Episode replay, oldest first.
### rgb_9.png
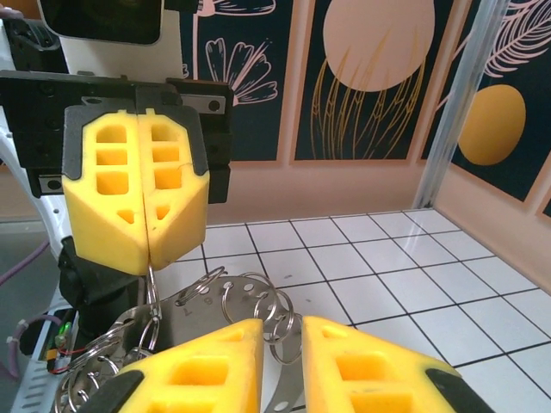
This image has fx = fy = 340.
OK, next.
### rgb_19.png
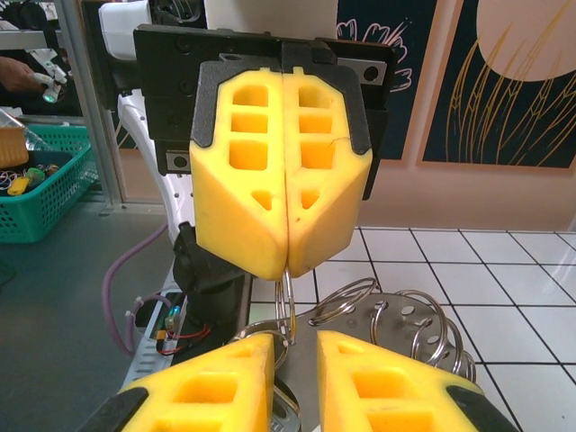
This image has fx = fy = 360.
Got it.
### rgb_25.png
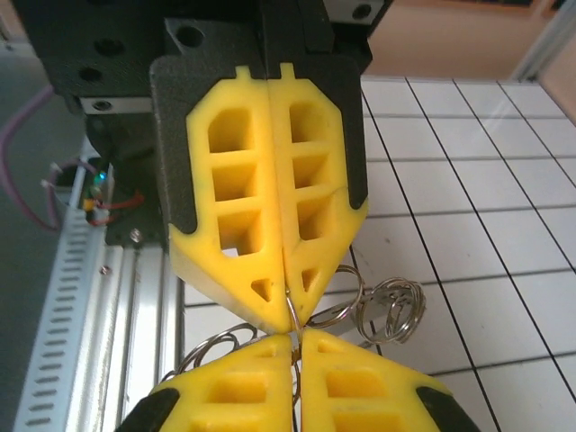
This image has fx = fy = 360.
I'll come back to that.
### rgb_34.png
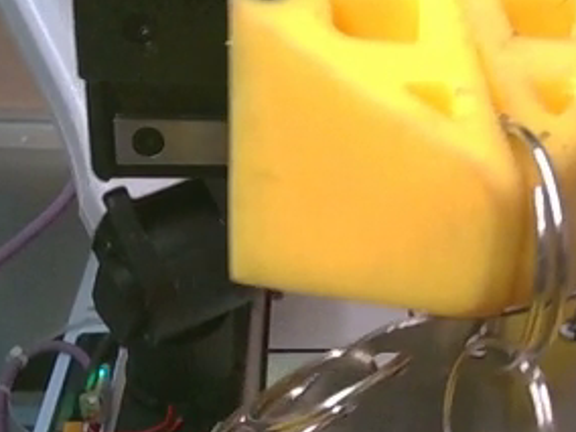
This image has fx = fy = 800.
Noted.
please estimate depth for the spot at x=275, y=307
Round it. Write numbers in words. Fifty-six centimetres.
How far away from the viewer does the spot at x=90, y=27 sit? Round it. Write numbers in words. Fourteen centimetres.
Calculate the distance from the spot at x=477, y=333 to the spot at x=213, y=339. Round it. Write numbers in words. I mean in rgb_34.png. Thirty-eight centimetres.
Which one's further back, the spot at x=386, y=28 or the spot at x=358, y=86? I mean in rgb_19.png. The spot at x=386, y=28.
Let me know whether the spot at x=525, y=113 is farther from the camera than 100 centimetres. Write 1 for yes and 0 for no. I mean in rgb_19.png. 0
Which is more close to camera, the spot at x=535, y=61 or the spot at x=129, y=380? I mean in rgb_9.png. The spot at x=129, y=380.
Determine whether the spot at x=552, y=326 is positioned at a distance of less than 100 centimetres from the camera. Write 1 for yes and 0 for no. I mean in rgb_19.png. 1
